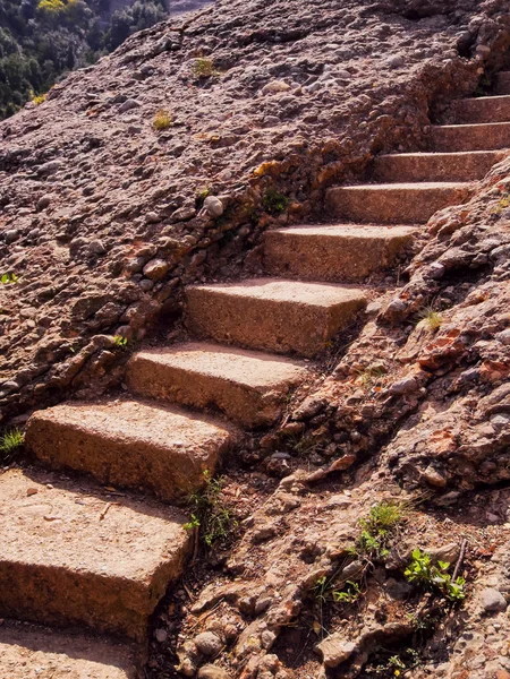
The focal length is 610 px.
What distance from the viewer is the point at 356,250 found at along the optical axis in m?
2.73

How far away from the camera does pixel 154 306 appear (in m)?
2.75

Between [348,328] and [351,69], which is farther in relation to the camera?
[351,69]

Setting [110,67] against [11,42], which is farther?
[11,42]

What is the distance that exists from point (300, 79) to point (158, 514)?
2.99 meters

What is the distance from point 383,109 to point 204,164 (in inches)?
43.3

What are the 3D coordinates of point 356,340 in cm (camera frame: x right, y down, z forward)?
(39, 0, 234)

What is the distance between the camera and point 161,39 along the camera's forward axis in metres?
5.02

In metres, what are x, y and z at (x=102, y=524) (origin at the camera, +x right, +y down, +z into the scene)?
(-0.51, 0.61, 2.02)

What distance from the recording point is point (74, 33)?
21812 millimetres

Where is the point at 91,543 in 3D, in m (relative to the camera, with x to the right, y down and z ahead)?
(-0.52, 0.65, 1.93)

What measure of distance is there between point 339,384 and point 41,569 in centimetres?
114

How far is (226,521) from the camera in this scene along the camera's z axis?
1999 millimetres

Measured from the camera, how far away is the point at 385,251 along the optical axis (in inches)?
104

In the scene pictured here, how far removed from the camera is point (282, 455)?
2.11m

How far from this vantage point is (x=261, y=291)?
269 cm

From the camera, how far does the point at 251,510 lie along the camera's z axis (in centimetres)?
202

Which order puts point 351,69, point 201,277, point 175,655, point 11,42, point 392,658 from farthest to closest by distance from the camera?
point 11,42
point 351,69
point 201,277
point 175,655
point 392,658

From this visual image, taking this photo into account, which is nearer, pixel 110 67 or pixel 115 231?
pixel 115 231

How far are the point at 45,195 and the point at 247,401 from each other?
215 cm

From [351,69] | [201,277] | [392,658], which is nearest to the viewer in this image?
[392,658]

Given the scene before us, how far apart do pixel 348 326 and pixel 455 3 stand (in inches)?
124

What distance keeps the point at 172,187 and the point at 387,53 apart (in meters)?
1.87
